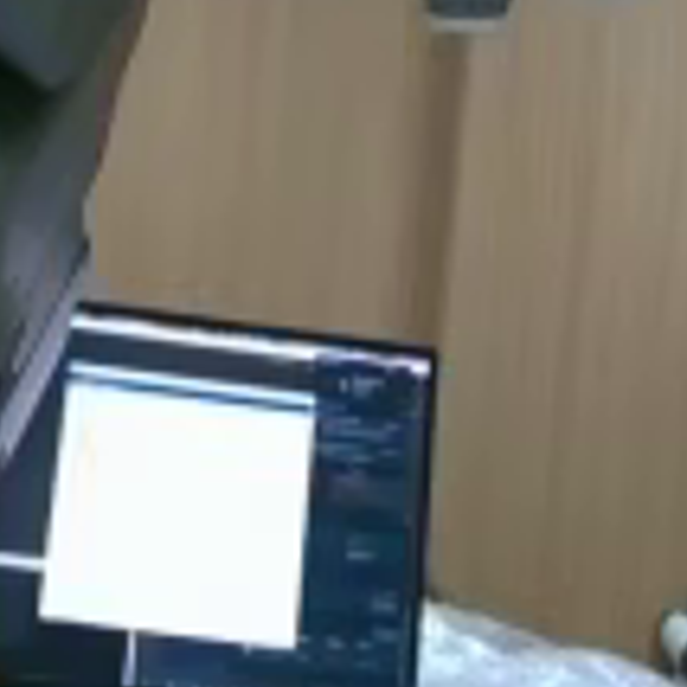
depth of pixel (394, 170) 2.74 meters
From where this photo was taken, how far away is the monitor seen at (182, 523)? 1.00 meters
